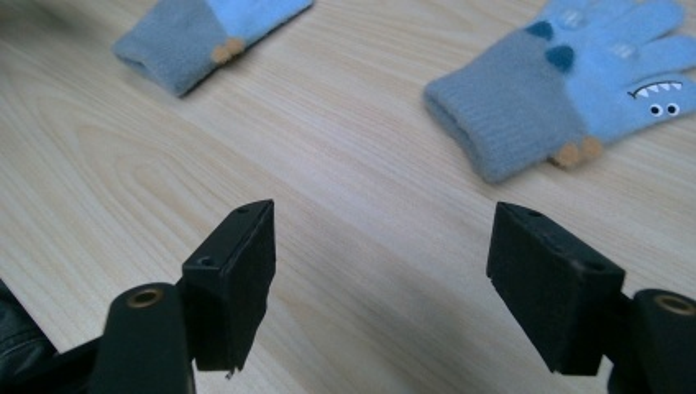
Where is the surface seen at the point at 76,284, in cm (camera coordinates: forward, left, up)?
(14.9, 11.4, -3.7)

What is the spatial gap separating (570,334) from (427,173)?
0.313 feet

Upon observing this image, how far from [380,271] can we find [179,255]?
0.084 meters

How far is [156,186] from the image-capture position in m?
0.168

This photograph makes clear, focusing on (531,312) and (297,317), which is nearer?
(531,312)

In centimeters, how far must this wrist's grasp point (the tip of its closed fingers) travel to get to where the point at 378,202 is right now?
3.8

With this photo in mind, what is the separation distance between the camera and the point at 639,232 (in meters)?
0.130

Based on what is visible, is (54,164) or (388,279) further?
(54,164)

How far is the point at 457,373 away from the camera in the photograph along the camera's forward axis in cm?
11.7

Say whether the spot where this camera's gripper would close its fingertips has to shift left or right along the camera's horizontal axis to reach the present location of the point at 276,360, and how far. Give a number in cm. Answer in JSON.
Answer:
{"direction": "left", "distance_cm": 3.4}

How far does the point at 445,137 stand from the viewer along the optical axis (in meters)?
0.161

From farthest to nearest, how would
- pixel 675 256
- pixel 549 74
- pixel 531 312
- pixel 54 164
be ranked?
pixel 54 164, pixel 549 74, pixel 675 256, pixel 531 312

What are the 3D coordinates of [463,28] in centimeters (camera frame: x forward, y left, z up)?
(19.2, -6.3, 9.2)

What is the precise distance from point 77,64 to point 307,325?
22.0 cm

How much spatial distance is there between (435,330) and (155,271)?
11.4 cm

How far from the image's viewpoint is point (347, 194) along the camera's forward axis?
15.3 cm

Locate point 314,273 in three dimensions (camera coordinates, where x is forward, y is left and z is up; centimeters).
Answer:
(13.9, 1.3, -2.9)

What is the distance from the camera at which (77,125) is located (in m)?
0.194

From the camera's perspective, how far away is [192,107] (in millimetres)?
190

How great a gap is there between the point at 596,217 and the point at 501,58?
0.259ft

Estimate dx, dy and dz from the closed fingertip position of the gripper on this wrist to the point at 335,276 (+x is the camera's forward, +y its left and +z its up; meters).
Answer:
(0.025, 0.013, -0.022)

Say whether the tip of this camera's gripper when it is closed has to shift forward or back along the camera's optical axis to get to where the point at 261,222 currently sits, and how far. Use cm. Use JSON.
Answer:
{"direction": "back", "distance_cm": 2.5}

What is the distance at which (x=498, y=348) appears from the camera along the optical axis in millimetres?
119

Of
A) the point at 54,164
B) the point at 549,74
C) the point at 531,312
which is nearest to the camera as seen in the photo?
the point at 531,312

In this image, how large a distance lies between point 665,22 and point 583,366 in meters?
0.185

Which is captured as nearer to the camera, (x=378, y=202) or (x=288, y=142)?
(x=378, y=202)

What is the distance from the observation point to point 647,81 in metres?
0.154
